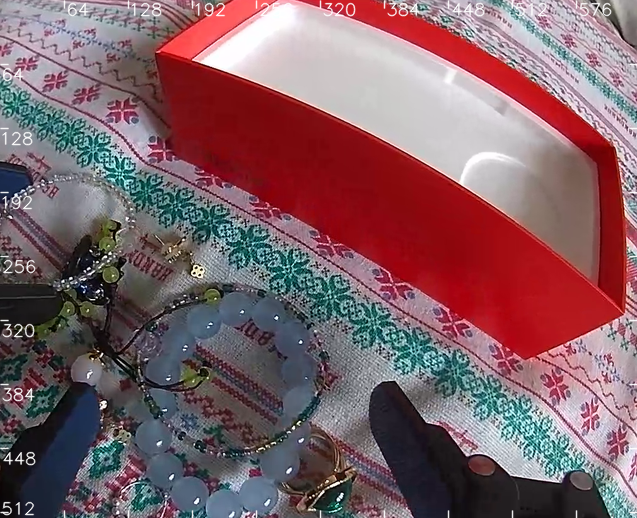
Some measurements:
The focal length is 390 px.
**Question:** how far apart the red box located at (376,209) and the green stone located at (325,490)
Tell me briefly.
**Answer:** Straight line: 9.1 cm.

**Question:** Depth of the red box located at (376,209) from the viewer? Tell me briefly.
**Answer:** 13.0 cm, roughly.

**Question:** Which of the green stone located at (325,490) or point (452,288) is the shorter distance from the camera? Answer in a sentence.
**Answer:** The green stone located at (325,490) is closer.

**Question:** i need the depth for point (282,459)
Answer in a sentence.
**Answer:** Its depth is about 11.5 cm.

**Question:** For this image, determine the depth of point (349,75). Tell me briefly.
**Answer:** About 15.2 cm.

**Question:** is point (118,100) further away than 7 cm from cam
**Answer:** Yes.

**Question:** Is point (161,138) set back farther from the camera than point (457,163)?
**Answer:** Yes.

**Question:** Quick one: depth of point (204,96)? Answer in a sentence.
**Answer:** The camera is 12.3 cm from point (204,96).

